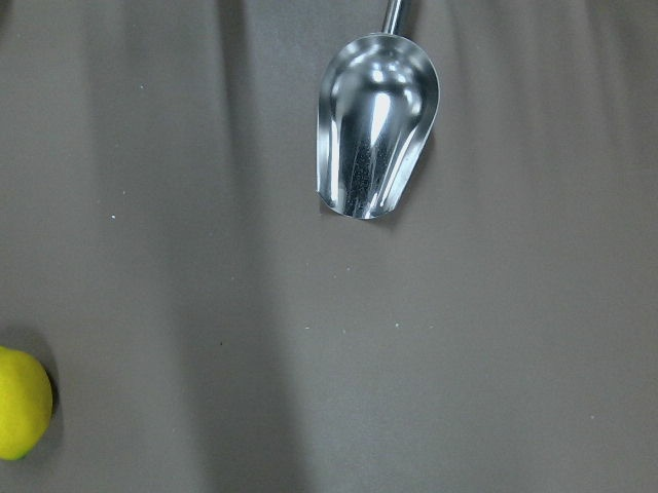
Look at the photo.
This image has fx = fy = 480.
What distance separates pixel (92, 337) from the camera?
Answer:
Its depth is about 0.421 m.
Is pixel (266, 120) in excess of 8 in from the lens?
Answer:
yes
